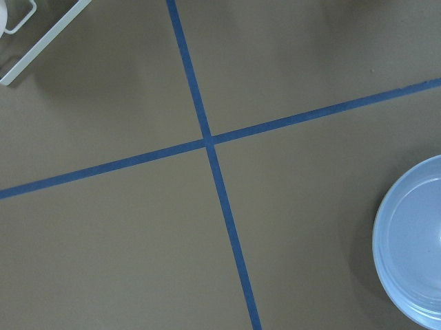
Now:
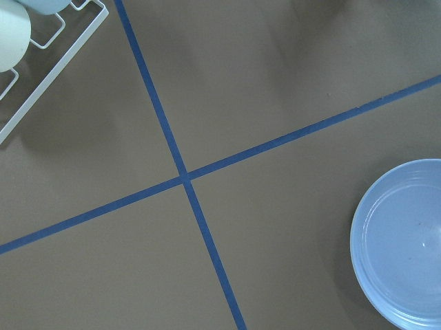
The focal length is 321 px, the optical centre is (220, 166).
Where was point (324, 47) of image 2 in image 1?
[375, 16]
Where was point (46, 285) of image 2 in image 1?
[52, 236]
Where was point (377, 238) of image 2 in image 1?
[399, 227]
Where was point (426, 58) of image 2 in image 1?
out of view
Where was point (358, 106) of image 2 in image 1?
[401, 87]
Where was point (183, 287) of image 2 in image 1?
[195, 254]
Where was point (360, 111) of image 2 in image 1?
[403, 93]
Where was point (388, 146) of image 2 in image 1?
[425, 133]
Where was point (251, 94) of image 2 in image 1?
[290, 59]
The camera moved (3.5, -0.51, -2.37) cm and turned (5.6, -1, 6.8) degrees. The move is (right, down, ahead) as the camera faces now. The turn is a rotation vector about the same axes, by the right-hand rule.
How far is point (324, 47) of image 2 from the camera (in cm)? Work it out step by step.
Same point in image 1: (375, 16)
Lens distortion: small
Without the rotation = (375, 16) rotated by (-5.6, 1, -6.8) degrees = (359, 35)
Parallax in x = 359 − 324 = 35 px
Pixels from centre = 359 − 220 = 139 px
Depth = (focal length × move right − pixels from centre × move ahead) / parallax = (321 × 3.5 − 139 × (-2.37)) / 35 = (1123.5 − (-329.43)) / 35 = 1452.93 / 35 = 41.5 cm
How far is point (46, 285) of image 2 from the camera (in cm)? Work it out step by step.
Same point in image 1: (52, 236)
Lens distortion: small
Without the rotation = (52, 236) rotated by (-5.6, 1, -6.8) degrees = (66, 289)
Parallax in x = 66 − 46 = 20 px
Pixels from centre = 66 − 220 = -154 px
Depth = (focal length × move right − pixels from centre × move ahead) / parallax = (321 × 3.5 − (-154) × (-2.37)) / 20 = (1123.5 − 364.98) / 20 = 758.52 / 20 = 37.9 cm
